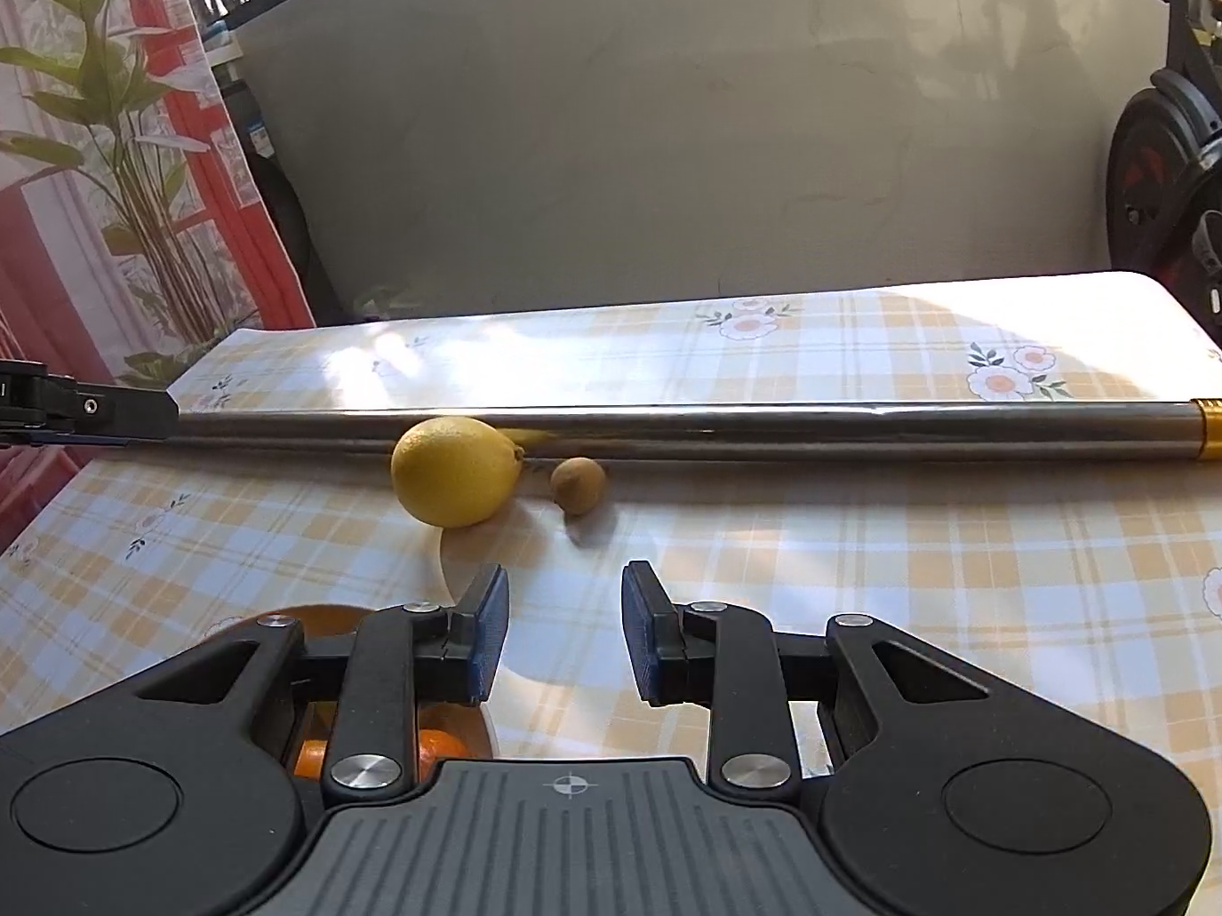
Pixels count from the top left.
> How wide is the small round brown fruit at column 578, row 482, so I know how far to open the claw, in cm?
2.8 cm wide.
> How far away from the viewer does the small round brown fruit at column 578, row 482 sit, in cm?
It's roughly 31.2 cm from the lens.
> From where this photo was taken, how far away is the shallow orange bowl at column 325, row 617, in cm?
26.9 cm from the camera.
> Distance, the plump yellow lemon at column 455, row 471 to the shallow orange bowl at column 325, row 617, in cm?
Around 9.1 cm.
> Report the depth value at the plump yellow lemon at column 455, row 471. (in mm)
307 mm or so.
